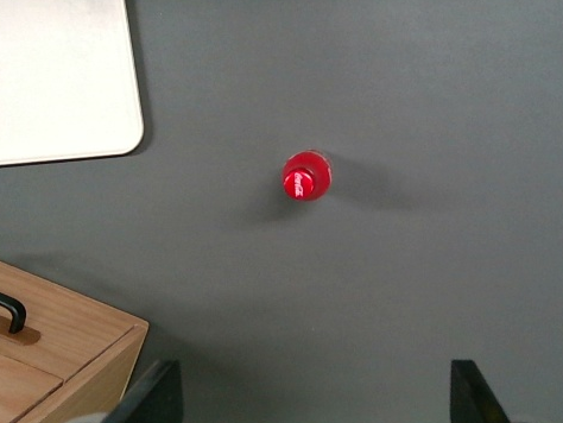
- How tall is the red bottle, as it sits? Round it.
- around 18 cm
